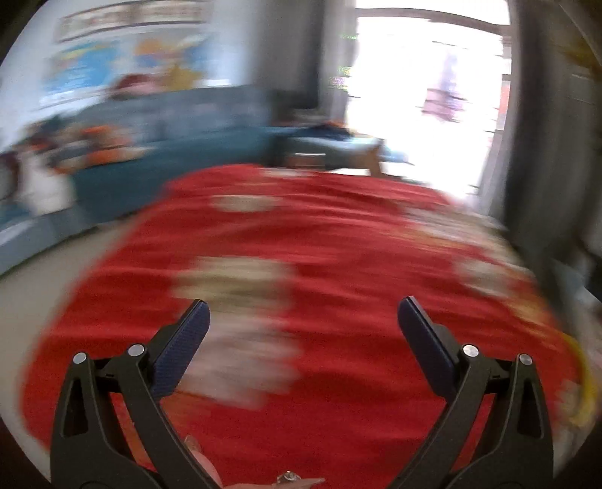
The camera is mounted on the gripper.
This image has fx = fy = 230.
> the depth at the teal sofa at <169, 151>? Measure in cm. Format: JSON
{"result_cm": 135.2}
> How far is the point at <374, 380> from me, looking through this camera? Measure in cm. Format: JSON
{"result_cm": 17.5}
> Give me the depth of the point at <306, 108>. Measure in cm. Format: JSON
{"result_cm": 234.0}
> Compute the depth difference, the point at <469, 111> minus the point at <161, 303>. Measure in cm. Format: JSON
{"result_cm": 132.1}
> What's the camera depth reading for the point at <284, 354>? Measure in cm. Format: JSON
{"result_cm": 19.7}
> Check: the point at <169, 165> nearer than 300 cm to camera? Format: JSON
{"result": true}
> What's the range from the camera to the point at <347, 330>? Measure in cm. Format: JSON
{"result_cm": 22.2}
